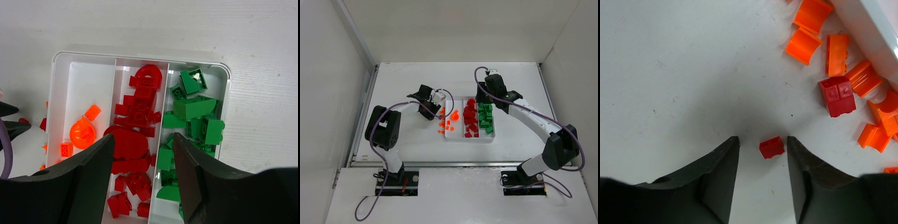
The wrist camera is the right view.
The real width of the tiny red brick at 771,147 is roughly 1.2 centimeters.
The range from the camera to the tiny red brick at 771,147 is 14.5 centimeters.
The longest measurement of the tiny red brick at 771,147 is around 1.7 centimeters.
